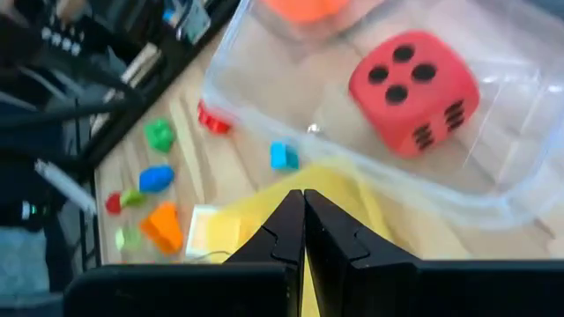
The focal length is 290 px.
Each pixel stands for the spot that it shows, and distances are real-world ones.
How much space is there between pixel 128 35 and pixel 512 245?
548mm

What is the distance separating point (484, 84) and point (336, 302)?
29.6 centimetres

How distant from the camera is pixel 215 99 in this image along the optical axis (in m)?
0.499

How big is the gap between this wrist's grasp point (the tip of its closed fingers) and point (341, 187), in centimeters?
22.7

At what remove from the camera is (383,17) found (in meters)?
0.358

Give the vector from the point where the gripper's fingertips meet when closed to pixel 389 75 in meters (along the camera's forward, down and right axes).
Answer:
(0.128, -0.087, 0.080)

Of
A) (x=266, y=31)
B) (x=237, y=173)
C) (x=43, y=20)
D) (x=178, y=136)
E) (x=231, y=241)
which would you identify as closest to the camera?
(x=231, y=241)

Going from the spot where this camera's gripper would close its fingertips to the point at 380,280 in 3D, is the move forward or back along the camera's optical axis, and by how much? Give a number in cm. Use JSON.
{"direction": "back", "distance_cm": 6.4}

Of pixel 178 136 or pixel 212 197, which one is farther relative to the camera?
pixel 178 136

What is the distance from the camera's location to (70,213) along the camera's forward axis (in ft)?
8.569

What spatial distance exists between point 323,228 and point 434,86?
0.190m

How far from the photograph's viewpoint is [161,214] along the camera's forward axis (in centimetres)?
43.7

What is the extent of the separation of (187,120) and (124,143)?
211 mm

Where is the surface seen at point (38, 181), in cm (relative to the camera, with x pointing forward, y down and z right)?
(76.6, 6.3, -65.3)

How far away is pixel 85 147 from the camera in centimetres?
69.5

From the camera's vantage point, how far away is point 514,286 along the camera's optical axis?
0.035 meters

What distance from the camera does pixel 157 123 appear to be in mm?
532

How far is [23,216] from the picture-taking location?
727 millimetres

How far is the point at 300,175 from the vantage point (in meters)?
0.360

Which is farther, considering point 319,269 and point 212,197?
point 212,197

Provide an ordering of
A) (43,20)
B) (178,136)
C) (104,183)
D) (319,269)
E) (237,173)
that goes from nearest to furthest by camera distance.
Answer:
(319,269) < (237,173) < (178,136) < (104,183) < (43,20)

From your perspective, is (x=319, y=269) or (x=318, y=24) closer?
(x=319, y=269)

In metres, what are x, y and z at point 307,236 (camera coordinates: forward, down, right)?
(0.090, 0.024, 0.008)

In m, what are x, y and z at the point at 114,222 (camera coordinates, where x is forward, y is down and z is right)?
(0.573, 0.128, -0.335)

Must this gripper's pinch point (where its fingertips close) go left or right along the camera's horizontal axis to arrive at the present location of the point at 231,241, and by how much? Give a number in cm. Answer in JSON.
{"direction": "left", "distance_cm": 7.6}

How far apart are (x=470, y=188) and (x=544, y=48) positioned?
0.141 metres

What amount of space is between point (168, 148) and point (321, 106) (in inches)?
12.01
